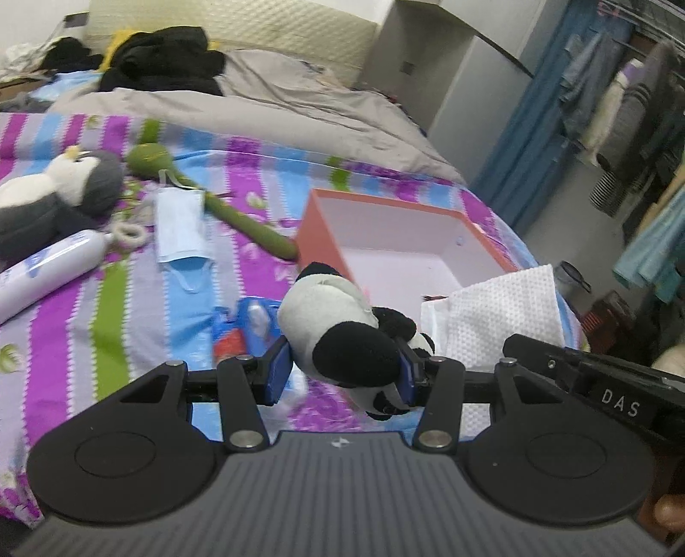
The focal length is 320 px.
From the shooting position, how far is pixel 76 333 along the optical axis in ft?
0.946

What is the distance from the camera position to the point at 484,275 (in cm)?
59.3

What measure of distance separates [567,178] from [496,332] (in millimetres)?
2512

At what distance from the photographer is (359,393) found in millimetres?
141

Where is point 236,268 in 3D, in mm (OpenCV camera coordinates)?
(-167, -3, 491)

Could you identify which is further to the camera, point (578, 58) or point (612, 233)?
point (612, 233)

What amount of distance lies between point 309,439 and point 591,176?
8.572 ft

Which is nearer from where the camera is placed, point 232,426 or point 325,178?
point 232,426

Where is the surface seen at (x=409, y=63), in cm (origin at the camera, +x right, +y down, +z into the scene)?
(50.2, -154.7, 201.4)

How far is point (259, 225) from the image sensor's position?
0.543m

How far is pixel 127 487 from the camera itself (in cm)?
3.8

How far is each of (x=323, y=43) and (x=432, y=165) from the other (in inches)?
52.64

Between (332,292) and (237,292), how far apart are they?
1.130ft

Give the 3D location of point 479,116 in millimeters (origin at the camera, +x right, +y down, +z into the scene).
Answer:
(1021, -1141, 2036)

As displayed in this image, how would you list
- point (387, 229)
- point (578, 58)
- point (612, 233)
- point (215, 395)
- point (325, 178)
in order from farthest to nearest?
point (612, 233) > point (578, 58) > point (325, 178) > point (387, 229) > point (215, 395)

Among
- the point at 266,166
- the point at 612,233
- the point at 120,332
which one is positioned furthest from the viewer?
the point at 612,233

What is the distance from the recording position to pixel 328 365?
0.126m

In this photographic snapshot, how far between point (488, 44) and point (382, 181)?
1.691m

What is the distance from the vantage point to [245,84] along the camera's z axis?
0.967m

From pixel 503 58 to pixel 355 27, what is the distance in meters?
1.057

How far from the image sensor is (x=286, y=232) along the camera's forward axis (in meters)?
0.585

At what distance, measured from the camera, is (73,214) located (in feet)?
1.194

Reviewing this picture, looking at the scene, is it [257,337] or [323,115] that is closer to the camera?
[257,337]
